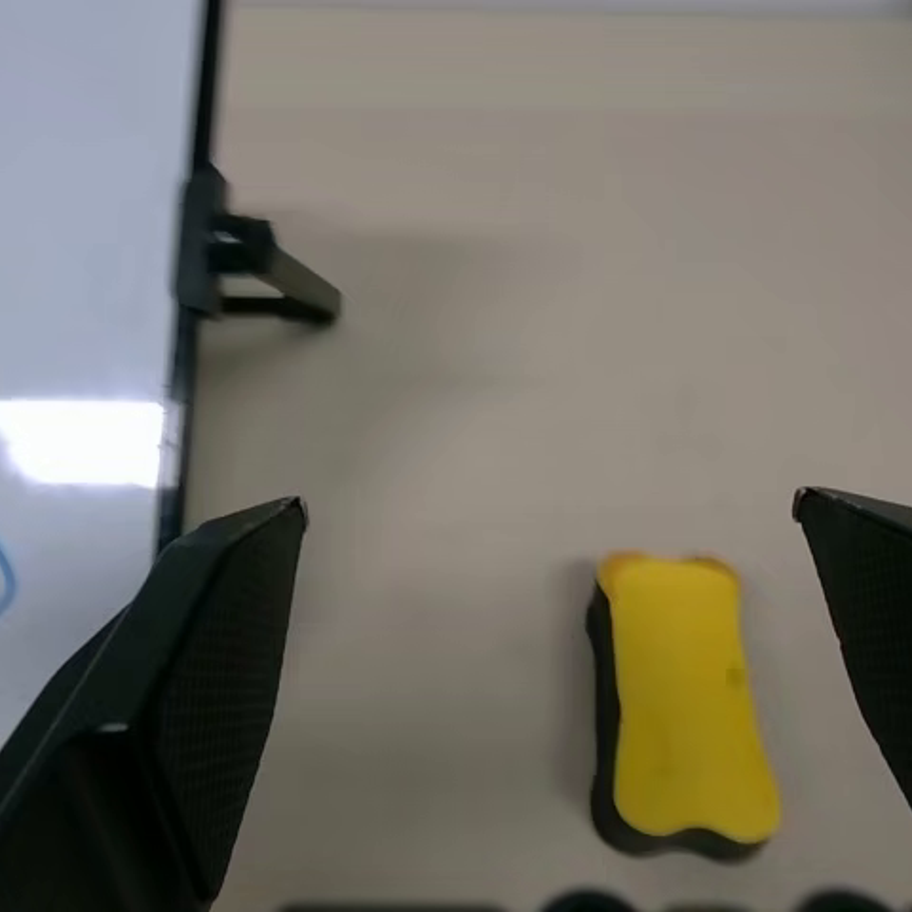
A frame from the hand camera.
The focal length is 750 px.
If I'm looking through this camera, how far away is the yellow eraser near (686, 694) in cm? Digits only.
20.1
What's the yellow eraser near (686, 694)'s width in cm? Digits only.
4.3
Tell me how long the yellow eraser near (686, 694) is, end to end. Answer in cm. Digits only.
7.8
